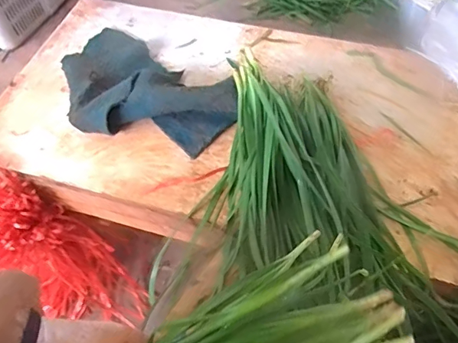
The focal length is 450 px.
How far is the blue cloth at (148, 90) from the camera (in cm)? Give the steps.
Edge pixels: (61, 67), (237, 110)
Actual size ≈ 27.9 cm
Size in pixels = √((237 − 61)² + (110 − 67)²) = 181 px
Depth = focal length × actual size / size in pixels = 450 × 27.9 / 181 = 69.4 cm
